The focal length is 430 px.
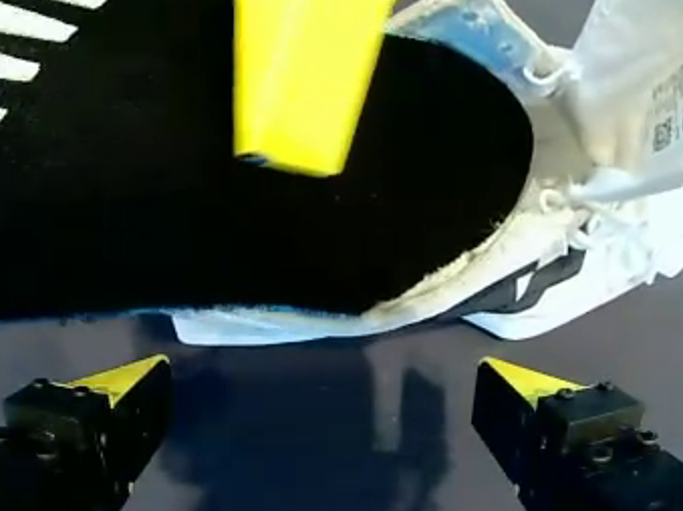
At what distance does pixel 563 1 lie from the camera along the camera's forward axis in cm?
24.8

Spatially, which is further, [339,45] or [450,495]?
[450,495]

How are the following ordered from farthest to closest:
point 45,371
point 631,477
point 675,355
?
1. point 675,355
2. point 45,371
3. point 631,477

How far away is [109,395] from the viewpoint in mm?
77

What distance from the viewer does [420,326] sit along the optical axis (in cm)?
19.8

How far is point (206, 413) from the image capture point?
0.599 ft

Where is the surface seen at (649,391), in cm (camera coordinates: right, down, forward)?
(18.8, 8.9, 20.0)

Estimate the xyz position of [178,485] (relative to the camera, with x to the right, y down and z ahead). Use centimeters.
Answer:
(-7.7, 11.5, 17.4)

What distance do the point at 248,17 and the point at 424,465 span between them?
7.79 inches

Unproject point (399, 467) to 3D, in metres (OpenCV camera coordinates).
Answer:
(0.028, 0.103, 0.185)

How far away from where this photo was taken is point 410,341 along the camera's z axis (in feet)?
0.64

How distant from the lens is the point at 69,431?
6.1cm

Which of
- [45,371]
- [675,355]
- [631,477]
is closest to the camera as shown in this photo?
[631,477]

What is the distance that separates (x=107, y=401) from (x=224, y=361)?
0.378 ft

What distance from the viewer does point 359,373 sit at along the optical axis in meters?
0.19

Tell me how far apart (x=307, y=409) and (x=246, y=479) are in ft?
0.15

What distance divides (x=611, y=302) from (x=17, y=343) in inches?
13.01

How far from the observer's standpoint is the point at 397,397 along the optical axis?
191mm

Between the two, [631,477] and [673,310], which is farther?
[673,310]

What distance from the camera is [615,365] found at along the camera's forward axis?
20.2cm

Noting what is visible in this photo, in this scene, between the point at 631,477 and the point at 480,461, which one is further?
the point at 480,461

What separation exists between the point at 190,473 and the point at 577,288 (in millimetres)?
195

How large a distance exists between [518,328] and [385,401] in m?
0.07
